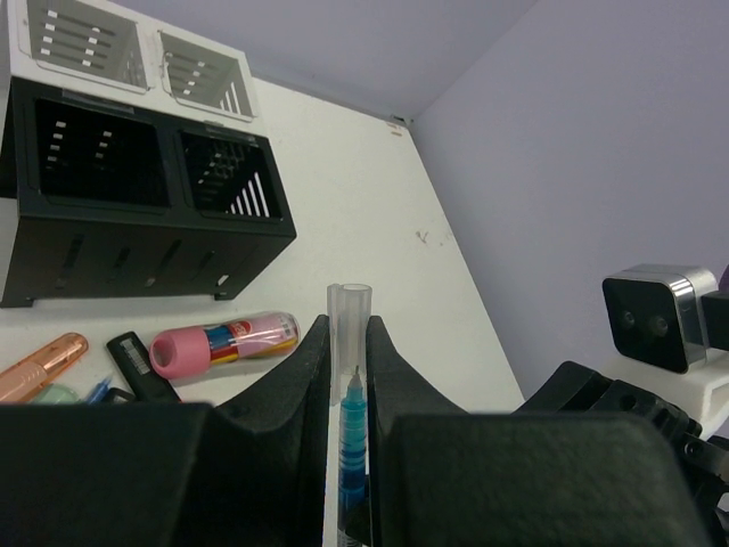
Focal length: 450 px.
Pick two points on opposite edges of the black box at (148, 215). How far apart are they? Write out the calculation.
Actual size ≈ 15.0 cm
Opposite edges: (148, 111), (148, 295)
Size in pixels = 295 - 111 = 184 px
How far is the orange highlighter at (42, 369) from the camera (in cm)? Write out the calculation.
Actual size ≈ 2.4 cm
Opposite edges: (32, 354), (50, 381)
Size in pixels = sqrt((50 - 32)^2 + (381 - 354)^2) = 32 px
Depth = focal length * actual size / size in pixels = 450 * 2.4 / 32 = 33.8 cm
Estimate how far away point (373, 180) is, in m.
0.728
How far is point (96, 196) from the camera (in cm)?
38.4
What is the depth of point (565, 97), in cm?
72.0
